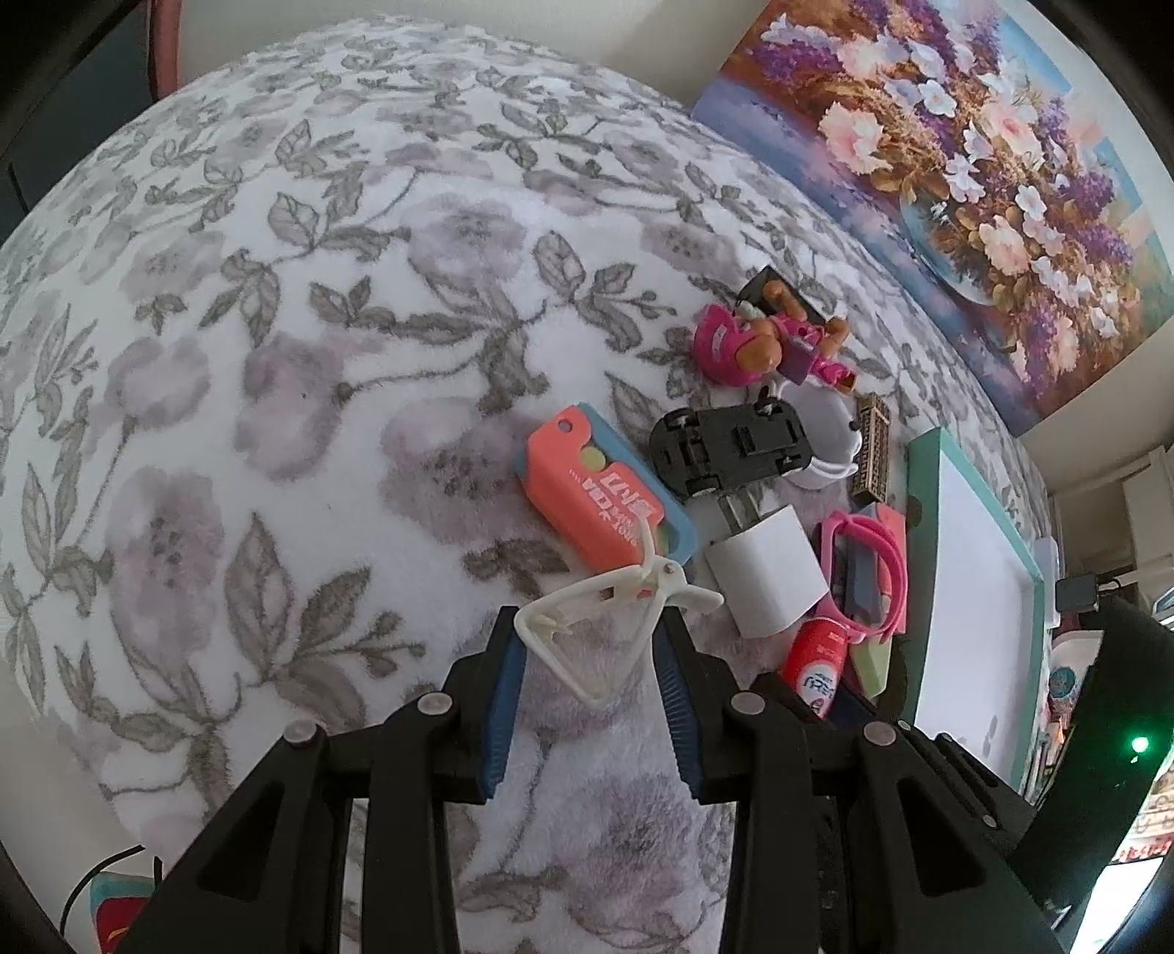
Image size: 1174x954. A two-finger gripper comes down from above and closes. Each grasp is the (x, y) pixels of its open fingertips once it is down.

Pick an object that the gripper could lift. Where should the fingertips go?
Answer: [[696, 640], [812, 538]]

